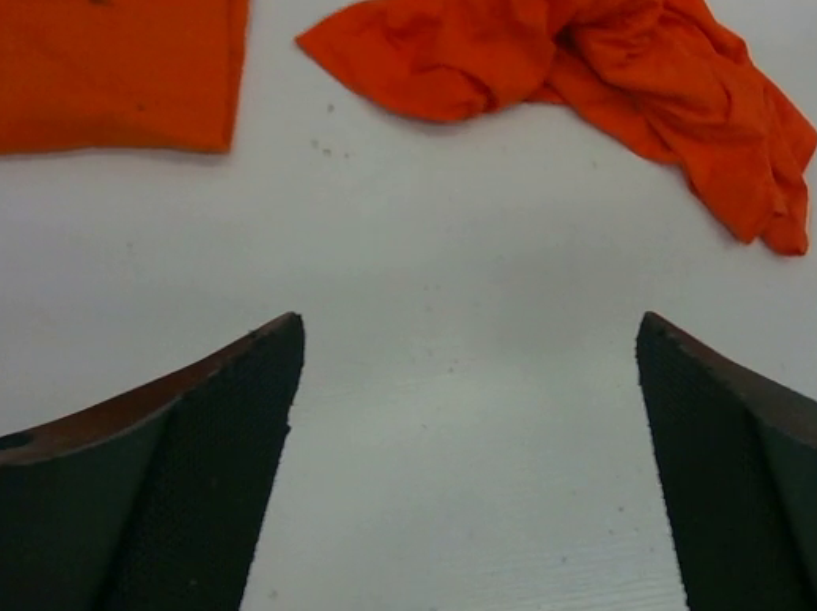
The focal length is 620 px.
> How far off is the cloth at (x=116, y=2) from the hand's fingertips? Report lengths in cm. Answer in JSON.
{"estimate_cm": 43.3}
